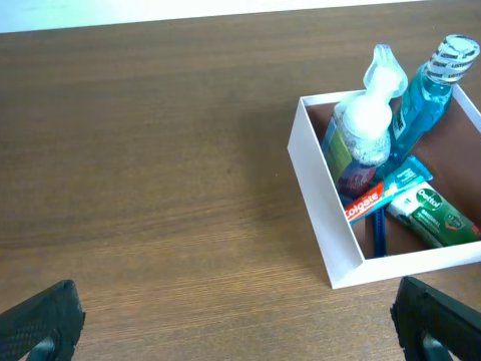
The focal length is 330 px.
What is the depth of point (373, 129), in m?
0.30
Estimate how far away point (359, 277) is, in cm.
30.8
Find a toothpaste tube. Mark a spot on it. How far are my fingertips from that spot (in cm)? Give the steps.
Where the fingertips would meet: at (237, 296), depth ≈ 9.5 cm
Toothpaste tube: at (421, 209), depth ≈ 36.0 cm
Ahead = object depth − fingertip depth = 36.0 − 9.5 = 26.5 cm
Right of the fingertips ≈ 20.2 cm
Down from the fingertips ≈ -0.3 cm
Total distance = √(ahead² + right² + down²) = √(26.5² + 20.2² + (-0.3)²) = 33.3 cm
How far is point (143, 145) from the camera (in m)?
0.43
